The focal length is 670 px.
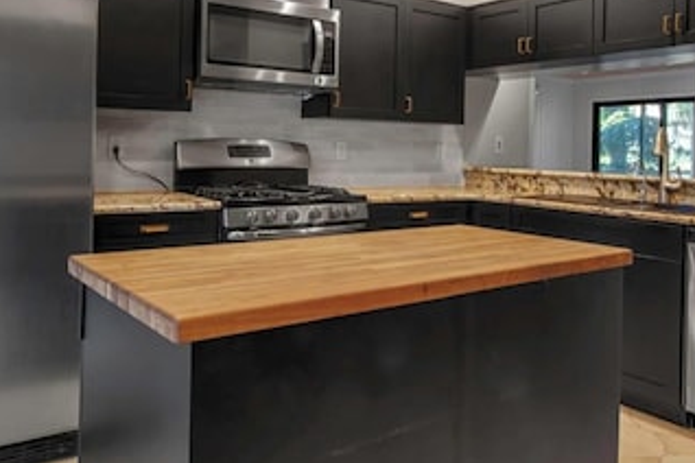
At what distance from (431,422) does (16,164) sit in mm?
1766

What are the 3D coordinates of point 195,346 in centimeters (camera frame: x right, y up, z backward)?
(-25, -18, -116)

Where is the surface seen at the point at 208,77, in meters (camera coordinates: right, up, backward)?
(-0.67, 0.76, -3.24)

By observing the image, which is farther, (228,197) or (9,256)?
(228,197)

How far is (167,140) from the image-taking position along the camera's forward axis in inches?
137

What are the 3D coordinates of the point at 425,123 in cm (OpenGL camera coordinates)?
(50, 71, -422)

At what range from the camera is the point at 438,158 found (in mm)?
4490

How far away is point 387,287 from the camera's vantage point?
129 centimetres

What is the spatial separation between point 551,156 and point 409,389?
3.00 metres

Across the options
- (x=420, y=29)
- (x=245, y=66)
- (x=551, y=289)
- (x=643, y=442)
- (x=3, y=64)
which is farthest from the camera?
(x=420, y=29)

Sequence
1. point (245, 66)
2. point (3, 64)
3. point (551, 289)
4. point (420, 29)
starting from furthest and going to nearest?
point (420, 29) → point (245, 66) → point (3, 64) → point (551, 289)

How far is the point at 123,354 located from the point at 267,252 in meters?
0.43

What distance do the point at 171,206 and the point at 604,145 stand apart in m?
2.51

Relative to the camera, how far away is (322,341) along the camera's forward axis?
131 cm

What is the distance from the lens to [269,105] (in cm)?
379

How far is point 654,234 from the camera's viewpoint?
2903 mm

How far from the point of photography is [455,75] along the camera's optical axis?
425cm

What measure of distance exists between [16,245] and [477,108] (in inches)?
118

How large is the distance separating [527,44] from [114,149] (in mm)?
2387

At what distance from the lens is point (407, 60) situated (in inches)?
158

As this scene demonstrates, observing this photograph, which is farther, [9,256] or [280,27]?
[280,27]

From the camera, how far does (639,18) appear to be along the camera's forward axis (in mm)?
3264

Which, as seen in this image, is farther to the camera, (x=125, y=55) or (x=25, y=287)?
(x=125, y=55)
